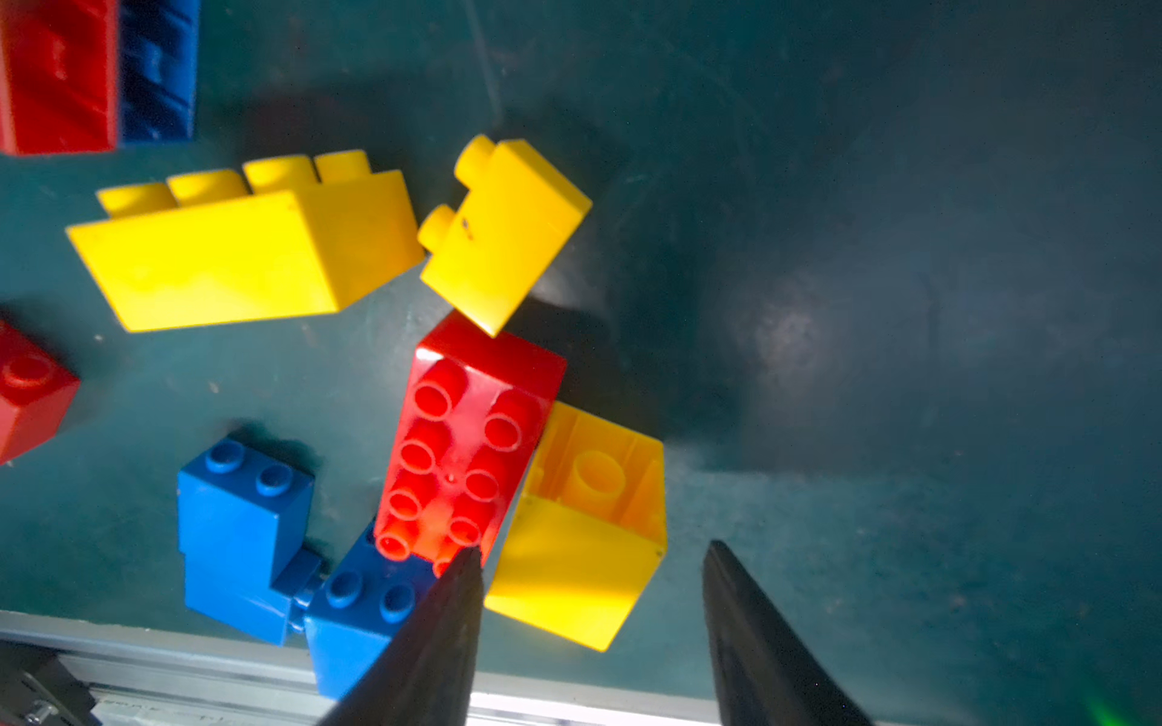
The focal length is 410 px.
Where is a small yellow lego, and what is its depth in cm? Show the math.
Position in the image: (584, 534)
Edges: (517, 504), (662, 557)
Apparent size = sqrt((662 - 517)^2 + (557 - 504)^2) = 154 px
Physical size ≈ 3.4 cm
Distance from the camera = focal length * physical size / apparent size = 410 * 3.4 / 154 = 9.1 cm
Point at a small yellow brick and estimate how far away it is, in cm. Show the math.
Position in the image: (503, 232)
Edges: (441, 296), (543, 158)
Apparent size = sqrt((543 - 441)^2 + (296 - 158)^2) = 172 px
Physical size ≈ 3.4 cm
Distance from the camera = focal length * physical size / apparent size = 410 * 3.4 / 172 = 8.1 cm
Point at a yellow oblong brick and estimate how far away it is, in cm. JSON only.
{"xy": [252, 251], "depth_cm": 7.3}
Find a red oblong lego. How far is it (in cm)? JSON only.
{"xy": [465, 440], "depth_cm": 9.9}
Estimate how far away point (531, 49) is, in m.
0.081
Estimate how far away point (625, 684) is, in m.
0.163
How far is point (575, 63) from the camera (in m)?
0.081
